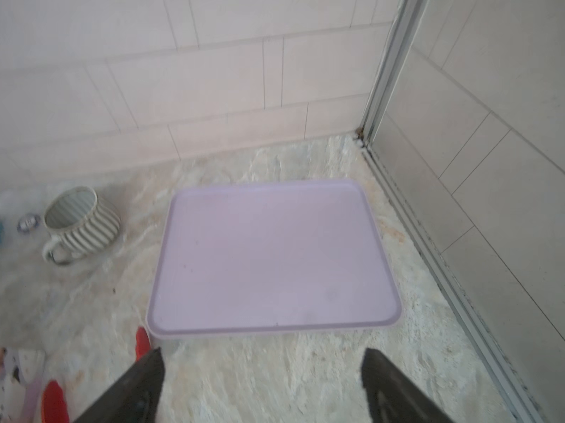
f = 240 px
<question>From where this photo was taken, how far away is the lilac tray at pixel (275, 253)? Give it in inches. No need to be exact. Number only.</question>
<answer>16</answer>
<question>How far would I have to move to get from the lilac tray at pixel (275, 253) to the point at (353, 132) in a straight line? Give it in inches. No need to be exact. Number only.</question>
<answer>15</answer>
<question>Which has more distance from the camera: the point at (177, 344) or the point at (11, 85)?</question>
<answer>point at (11, 85)</answer>
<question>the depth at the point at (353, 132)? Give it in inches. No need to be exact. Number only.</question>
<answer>25</answer>
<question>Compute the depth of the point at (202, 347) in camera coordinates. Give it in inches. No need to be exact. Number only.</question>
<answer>12</answer>
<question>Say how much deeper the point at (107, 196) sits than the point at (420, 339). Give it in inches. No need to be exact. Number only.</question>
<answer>5</answer>
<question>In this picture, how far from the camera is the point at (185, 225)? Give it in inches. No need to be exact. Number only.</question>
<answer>17</answer>
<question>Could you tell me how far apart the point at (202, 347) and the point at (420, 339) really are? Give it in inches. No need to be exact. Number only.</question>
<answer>12</answer>
